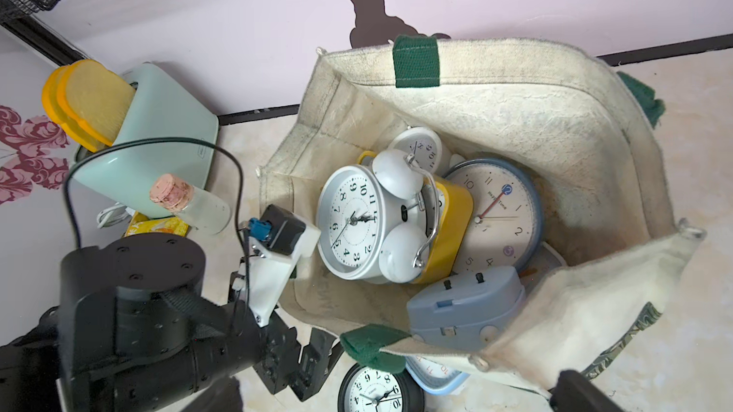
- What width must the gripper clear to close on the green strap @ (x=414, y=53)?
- 1.6 in.
